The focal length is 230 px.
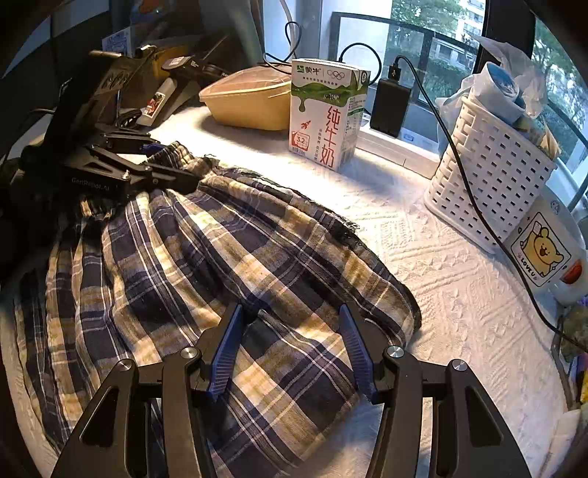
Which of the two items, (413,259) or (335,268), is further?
(413,259)

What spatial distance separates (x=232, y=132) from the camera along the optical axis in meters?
0.26

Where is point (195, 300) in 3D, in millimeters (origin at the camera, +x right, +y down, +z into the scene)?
(-50, 25, 108)

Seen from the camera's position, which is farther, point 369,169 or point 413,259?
point 369,169

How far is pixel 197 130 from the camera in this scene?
272mm

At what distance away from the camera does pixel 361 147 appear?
0.24 metres

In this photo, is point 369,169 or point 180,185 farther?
point 369,169

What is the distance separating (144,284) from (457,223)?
0.24 metres

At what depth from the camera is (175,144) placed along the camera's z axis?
173mm

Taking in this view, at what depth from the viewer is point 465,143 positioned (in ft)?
0.41

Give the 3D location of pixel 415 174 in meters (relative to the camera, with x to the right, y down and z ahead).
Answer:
(0.142, -0.089, 0.222)

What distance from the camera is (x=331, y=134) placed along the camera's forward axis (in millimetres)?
189

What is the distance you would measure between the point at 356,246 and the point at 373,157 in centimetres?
16.9

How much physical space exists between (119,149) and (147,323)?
185 millimetres

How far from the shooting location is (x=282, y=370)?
9.0 cm

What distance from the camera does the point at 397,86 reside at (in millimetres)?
179

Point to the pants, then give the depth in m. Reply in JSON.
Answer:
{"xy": [206, 265], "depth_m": 0.117}

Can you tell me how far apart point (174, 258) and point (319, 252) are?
3.27 inches
